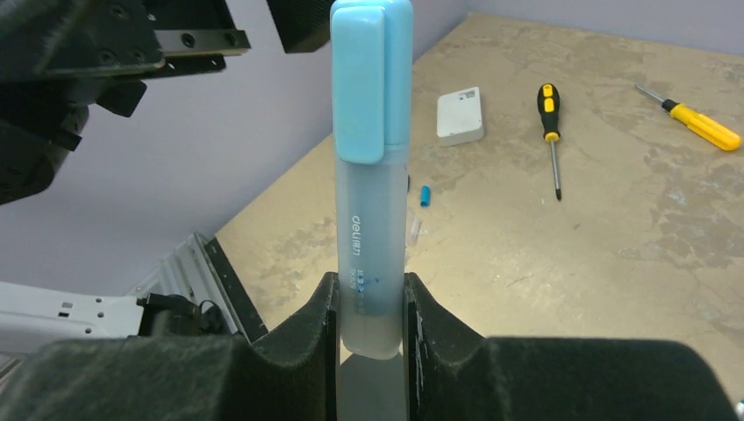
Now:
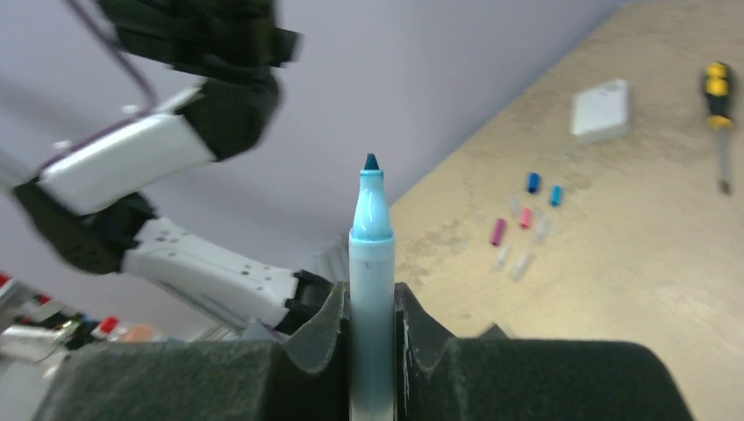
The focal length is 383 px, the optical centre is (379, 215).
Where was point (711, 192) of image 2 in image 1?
[548, 198]
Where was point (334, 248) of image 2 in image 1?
[187, 249]
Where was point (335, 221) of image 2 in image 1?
[186, 220]
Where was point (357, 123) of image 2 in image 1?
[211, 108]
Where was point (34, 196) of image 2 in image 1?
moved
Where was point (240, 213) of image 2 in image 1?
[51, 217]
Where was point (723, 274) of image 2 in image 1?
[560, 270]
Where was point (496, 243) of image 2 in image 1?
hidden
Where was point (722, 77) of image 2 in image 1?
[550, 96]
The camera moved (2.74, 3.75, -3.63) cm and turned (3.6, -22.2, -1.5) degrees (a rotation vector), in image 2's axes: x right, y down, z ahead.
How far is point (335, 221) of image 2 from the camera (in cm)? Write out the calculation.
Match in image 1: (186, 220)
Lens distortion: small
Corrected for the turn = (186, 220) rotated by (-3.6, 22.2, 1.5) degrees = (348, 240)
Shift in y = 240 - 221 = 19 px
Pixels from centre = 240 - 215 = 25 px
Depth = (focal length * move down - pixels from centre * move ahead) / shift = (383 * 3.75 - 25 * (-3.63)) / 19 = (1436.25 - (-90.75)) / 19 = 1527 / 19 = 80.4 cm
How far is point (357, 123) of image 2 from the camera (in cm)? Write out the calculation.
Match in image 1: (211, 108)
Lens distortion: small
Corrected for the turn = (211, 108) rotated by (-3.6, 22.2, 1.5) degrees = (372, 139)
Shift in y = 139 - 123 = 16 px
Pixels from centre = 139 - 215 = -76 px
Depth = (focal length * move down - pixels from centre * move ahead) / shift = (383 * 3.75 - (-76) * (-3.63)) / 16 = (1436.25 - 275.88) / 16 = 1160.37 / 16 = 72.5 cm
